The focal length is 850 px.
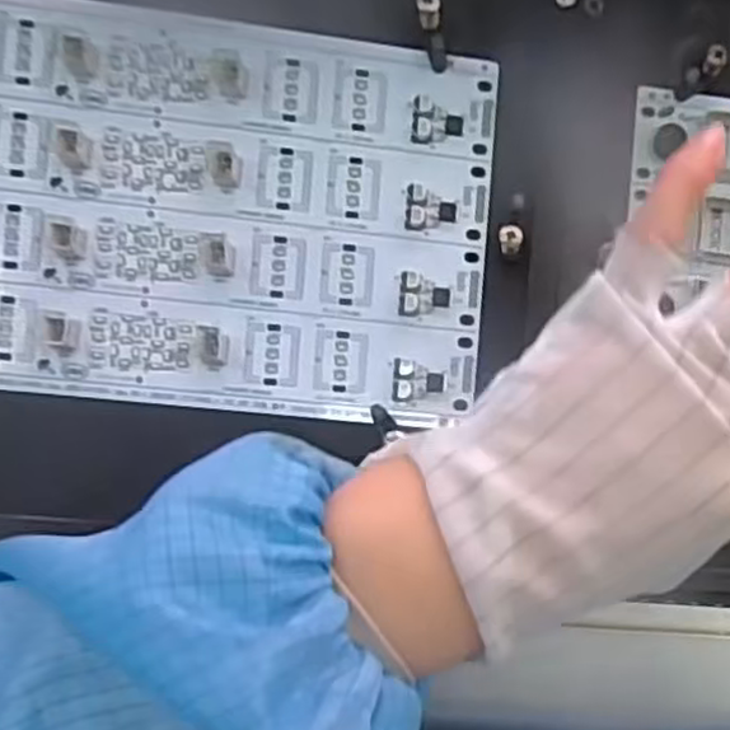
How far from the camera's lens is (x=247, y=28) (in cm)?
33.0

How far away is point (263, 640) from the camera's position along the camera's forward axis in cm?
19.2

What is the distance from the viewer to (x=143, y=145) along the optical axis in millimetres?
328

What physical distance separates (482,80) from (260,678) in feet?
0.73

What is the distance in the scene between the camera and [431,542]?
215 mm

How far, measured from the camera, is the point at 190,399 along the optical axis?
12.33 inches

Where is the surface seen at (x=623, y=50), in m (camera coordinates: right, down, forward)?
(0.095, -0.110, 0.317)

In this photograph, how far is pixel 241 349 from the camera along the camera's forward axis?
1.028 feet

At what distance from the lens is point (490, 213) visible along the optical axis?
315 millimetres

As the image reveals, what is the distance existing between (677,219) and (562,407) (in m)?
0.06

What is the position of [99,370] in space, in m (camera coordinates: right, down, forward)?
(-0.083, 0.006, 0.317)

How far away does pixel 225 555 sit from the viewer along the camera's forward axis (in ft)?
0.66

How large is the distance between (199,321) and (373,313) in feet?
0.19

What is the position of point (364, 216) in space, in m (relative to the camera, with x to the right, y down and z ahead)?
(0.004, -0.048, 0.318)

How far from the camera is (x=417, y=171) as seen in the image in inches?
12.50
